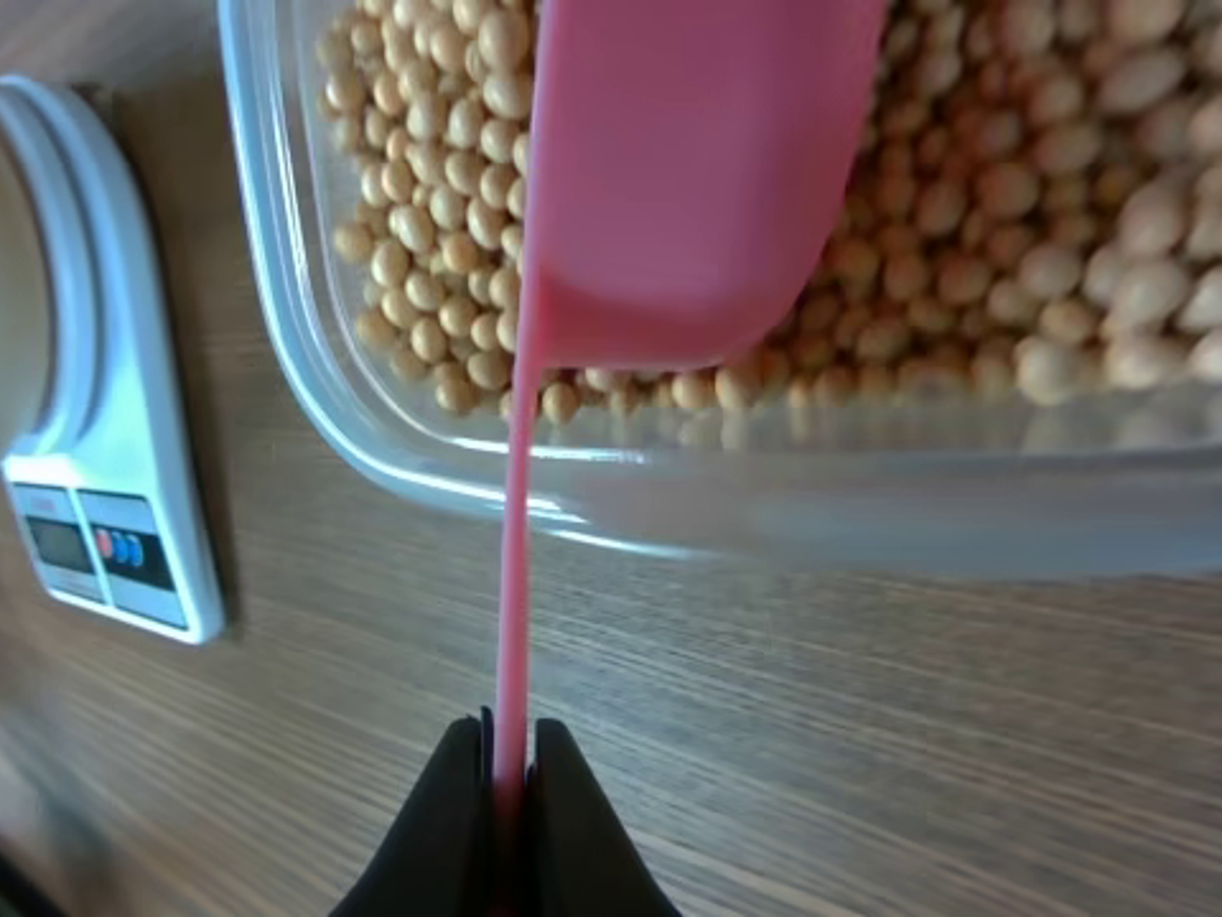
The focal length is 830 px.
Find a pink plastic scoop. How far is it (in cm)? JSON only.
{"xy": [703, 98], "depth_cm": 9.8}
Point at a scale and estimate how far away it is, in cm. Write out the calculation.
Pixel: (98, 469)
Edges: (26, 81), (128, 621)
Apparent size = sqrt((128 - 26)**2 + (621 - 81)**2) = 550 px
Actual size ~ 21.2 cm
Depth = focal length * actual size / apparent size = 830 * 21.2 / 550 = 32.0 cm
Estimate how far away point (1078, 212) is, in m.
0.095
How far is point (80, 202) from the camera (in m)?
0.280
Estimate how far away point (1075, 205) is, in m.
0.096
